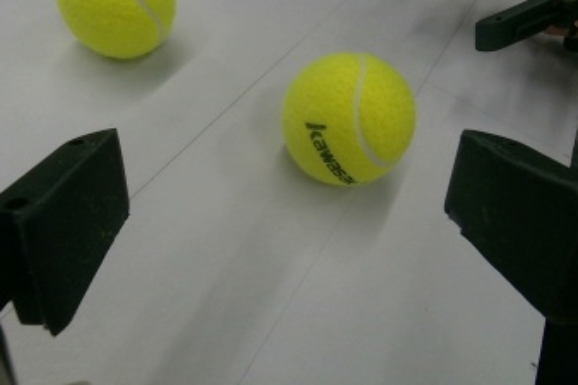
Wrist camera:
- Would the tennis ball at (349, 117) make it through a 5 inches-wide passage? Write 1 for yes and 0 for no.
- 1
